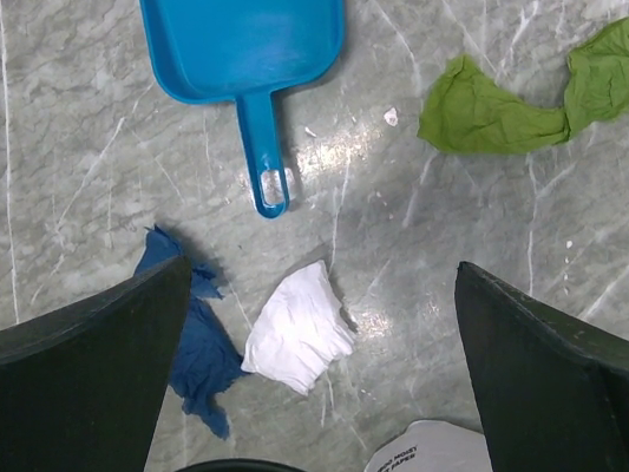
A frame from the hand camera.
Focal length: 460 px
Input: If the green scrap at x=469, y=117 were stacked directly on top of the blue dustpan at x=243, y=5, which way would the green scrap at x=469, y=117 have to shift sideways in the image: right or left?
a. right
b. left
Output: b. left
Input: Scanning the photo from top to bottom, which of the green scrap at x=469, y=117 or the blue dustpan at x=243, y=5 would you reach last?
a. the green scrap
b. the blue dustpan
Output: a. the green scrap
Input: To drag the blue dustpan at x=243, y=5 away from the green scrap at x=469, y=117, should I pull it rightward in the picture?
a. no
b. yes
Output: a. no
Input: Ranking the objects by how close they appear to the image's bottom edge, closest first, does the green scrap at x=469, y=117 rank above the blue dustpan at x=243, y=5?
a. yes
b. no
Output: a. yes
